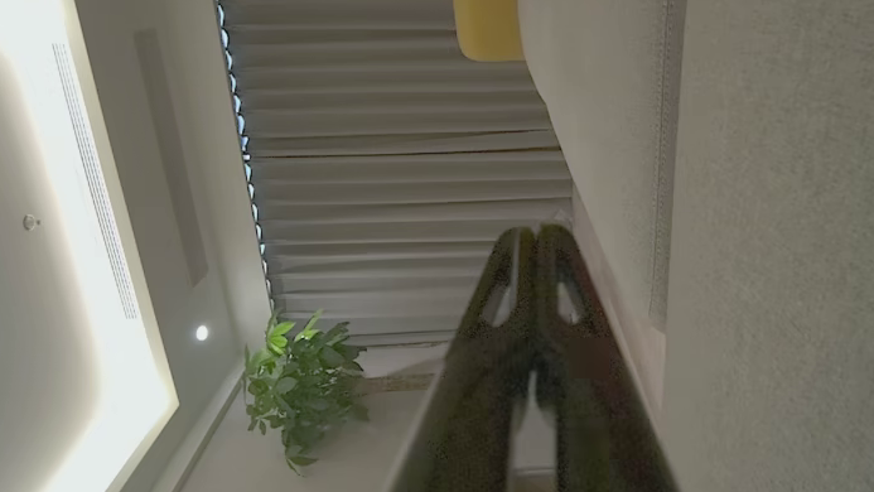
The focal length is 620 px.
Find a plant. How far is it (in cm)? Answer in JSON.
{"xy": [302, 371], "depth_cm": 336.7}
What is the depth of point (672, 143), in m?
0.604
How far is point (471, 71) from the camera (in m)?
3.725
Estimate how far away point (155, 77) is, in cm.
338.6
